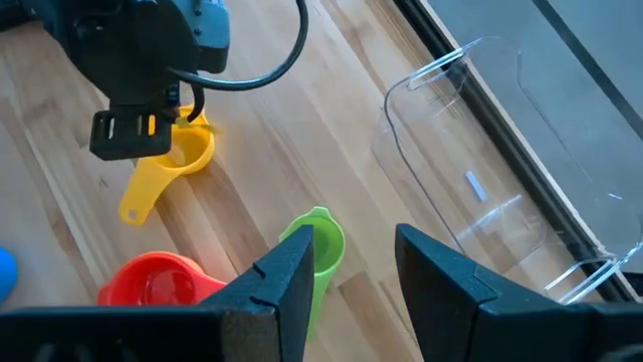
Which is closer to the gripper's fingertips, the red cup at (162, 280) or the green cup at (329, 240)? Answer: The green cup
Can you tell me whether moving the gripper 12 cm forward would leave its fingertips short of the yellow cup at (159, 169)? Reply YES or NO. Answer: YES
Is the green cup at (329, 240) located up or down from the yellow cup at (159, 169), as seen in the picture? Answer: Down
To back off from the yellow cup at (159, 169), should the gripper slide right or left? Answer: Right
